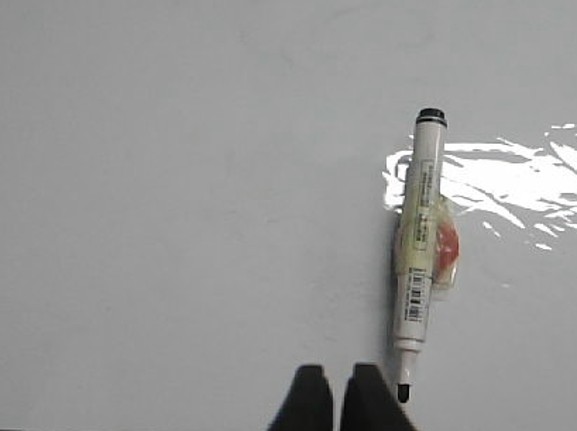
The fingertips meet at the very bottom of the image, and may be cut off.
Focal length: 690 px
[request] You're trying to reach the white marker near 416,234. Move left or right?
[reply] right
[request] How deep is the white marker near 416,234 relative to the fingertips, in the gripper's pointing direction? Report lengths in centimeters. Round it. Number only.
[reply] 20
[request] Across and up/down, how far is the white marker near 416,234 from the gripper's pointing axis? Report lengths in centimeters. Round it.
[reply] 4 to the right, 5 down
